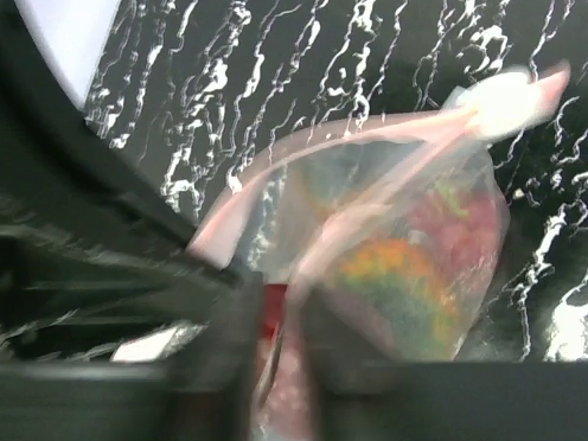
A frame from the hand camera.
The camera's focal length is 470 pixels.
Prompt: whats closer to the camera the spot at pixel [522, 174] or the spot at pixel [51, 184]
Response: the spot at pixel [51, 184]

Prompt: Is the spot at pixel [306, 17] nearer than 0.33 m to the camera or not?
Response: no

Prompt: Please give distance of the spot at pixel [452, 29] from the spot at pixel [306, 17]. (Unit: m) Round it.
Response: 0.16 m

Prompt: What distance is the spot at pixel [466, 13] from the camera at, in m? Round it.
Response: 0.43 m

